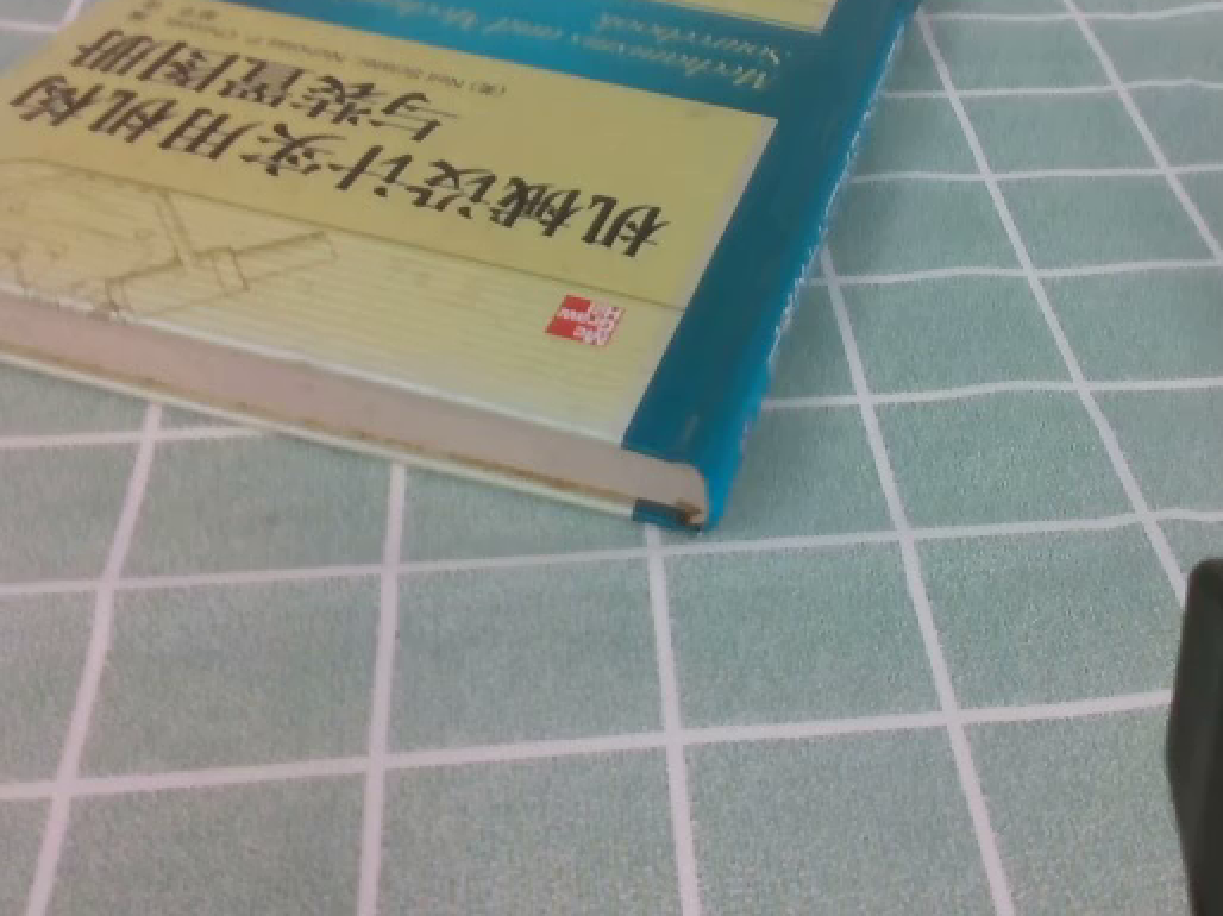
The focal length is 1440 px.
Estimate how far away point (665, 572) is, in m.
0.272
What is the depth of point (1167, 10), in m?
0.441
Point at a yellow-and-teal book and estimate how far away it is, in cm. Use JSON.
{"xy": [446, 165], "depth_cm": 32.6}
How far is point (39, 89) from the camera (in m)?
0.339
